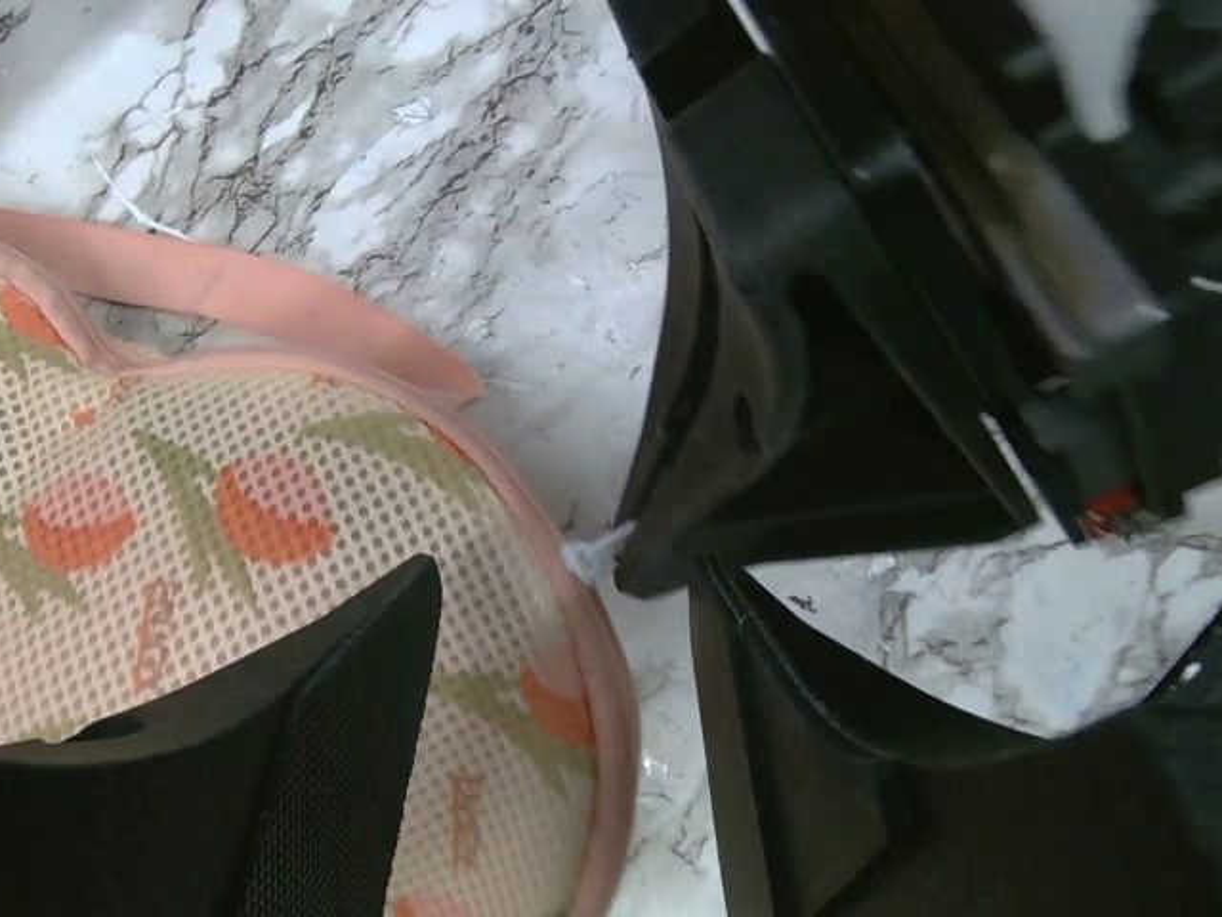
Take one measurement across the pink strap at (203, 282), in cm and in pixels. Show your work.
Real span: about 2.1 cm
Endpoints: (195, 314), (215, 244)
Span in pixels = sqrt((215 - 195)^2 + (314 - 244)^2) = 73 px
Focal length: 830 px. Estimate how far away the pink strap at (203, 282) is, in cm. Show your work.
Depth = focal length * real span / span in pixels = 830 * 2.1 / 73 = 23.9 cm
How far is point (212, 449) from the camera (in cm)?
17.1
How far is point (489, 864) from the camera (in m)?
0.161
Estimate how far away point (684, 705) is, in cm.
23.3
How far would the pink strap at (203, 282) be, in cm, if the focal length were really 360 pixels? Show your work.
Depth = focal length * real span / span in pixels = 360 * 2.1 / 73 = 10.4 cm
